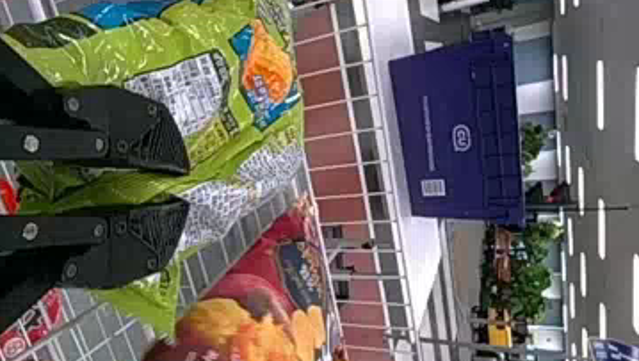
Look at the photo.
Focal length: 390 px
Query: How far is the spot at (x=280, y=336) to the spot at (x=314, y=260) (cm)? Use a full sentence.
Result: The Euclidean distance from the spot at (x=280, y=336) to the spot at (x=314, y=260) measures 8.8 centimetres.
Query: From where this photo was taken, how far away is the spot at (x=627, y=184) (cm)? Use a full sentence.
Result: The distance between the lens and the spot at (x=627, y=184) is 577.9 centimetres.
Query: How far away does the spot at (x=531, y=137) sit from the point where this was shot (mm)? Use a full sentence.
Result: The depth of the spot at (x=531, y=137) is 8572 millimetres.
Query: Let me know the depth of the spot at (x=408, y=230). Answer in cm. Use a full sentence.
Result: From the viewpoint of this photo, the spot at (x=408, y=230) is 121.1 centimetres away.
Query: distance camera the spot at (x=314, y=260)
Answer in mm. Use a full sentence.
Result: In this image, the depth of the spot at (x=314, y=260) is roughly 311 millimetres.
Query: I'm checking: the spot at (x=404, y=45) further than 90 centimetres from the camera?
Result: yes
